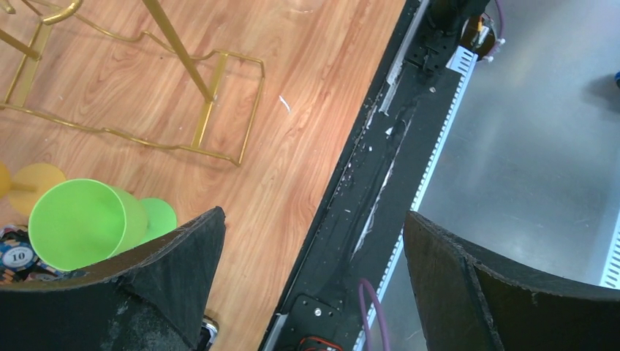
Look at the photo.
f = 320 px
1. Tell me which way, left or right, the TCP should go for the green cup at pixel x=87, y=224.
left
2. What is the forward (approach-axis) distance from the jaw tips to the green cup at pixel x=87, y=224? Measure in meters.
0.094 m
